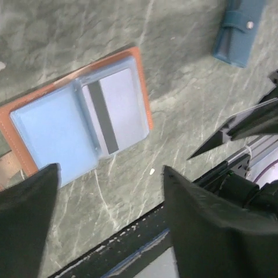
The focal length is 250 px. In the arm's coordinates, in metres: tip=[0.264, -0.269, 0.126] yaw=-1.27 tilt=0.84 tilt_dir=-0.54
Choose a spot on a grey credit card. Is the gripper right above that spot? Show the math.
Grey credit card: at (116, 106)
Going straight down, the gripper lands at: (39, 126)
Error right in the image ≈ 0.080 m
Error up in the image ≈ 0.009 m
Image right, in the arm's axes = (cos(yaw), sin(yaw)) = (cos(-1.27), sin(-1.27)) = (0.296, -0.955)
Image up, in the arm's axes = (-sin(yaw), cos(yaw)) = (0.955, 0.296)
Move = error right × image right + error up × image up = 0.080 × (0.296, -0.955) + 0.009 × (0.955, 0.296) = (0.032, -0.074) m
New position = tip + move = (0.264, -0.269) + (0.032, -0.074) = (0.296, -0.343) m
Distance to move = √(0.032² + (-0.074)²) = 0.081 m
Lined up (within 0.02 m)? 0.081 ≥ 0.02, so no
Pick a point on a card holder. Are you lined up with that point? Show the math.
Card holder: at (72, 116)
Going straight down, the gripper lands at: (39, 126)
Error right in the image ≈ 0.033 m
Error up in the image ≈ 0.004 m
Image right, in the arm's axes = (cos(yaw), sin(yaw)) = (cos(-1.27), sin(-1.27)) = (0.296, -0.955)
Image up, in the arm's axes = (-sin(yaw), cos(yaw)) = (0.955, 0.296)
Move = error right × image right + error up × image up = 0.033 × (0.296, -0.955) + 0.004 × (0.955, 0.296) = (0.014, -0.030) m
New position = tip + move = (0.264, -0.269) + (0.014, -0.030) = (0.278, -0.299) m
Distance to move = √(0.014² + (-0.030)²) = 0.033 m
Lined up (within 0.02 m)? 0.033 ≥ 0.02, so no
